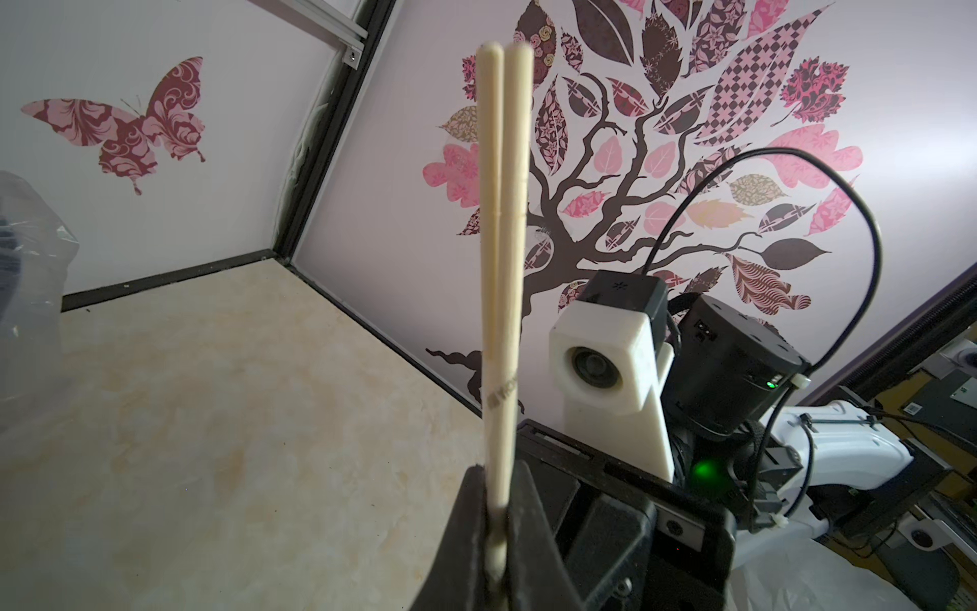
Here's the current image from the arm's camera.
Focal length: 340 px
1. How far from the tips of my gripper is the pale sticks @ <503, 238>?
approx. 6.8 centimetres
